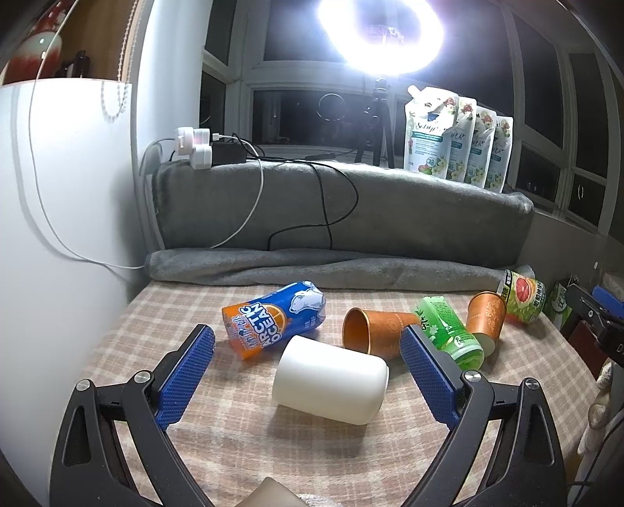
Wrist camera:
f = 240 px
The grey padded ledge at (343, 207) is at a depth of 39.0 cm.
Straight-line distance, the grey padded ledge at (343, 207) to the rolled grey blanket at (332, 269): 10.6 cm.
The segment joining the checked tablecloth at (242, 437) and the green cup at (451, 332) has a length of 25.3 cm.
